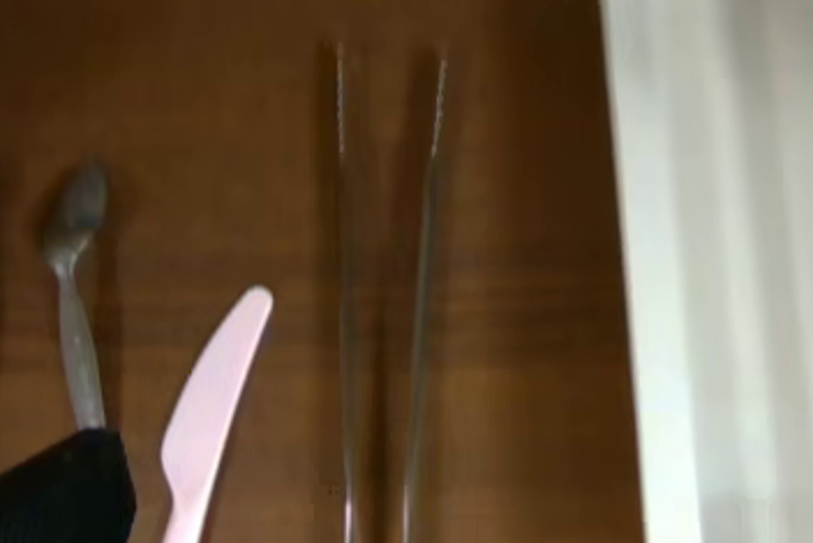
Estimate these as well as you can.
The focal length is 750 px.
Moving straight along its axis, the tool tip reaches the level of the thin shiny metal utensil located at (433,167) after 20.4 centimeters.
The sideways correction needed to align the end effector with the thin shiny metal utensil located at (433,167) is 2.2 centimeters to the left.
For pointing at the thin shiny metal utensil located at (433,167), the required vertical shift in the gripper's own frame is down.
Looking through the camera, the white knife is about 27.9 centimeters away.
